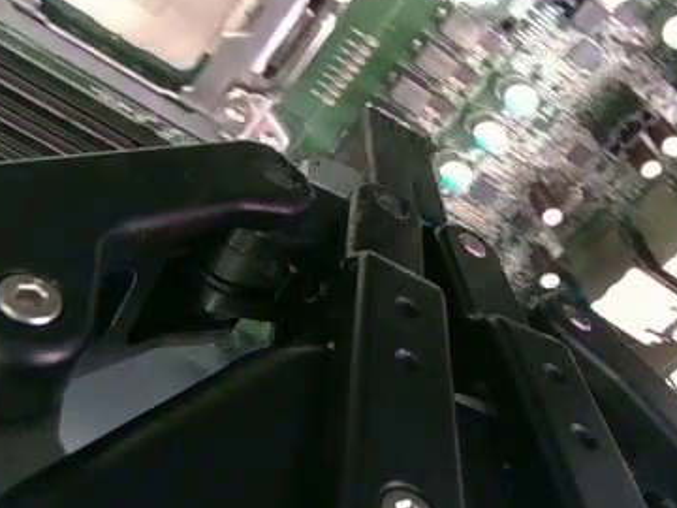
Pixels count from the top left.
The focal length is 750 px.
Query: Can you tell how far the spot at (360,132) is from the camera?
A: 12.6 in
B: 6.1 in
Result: B
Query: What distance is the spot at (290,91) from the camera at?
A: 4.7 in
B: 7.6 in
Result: B
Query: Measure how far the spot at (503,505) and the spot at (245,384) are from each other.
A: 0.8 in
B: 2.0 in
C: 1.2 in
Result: C
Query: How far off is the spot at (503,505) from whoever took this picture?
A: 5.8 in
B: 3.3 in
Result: B
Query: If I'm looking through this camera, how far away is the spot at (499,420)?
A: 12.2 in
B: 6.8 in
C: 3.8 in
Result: C
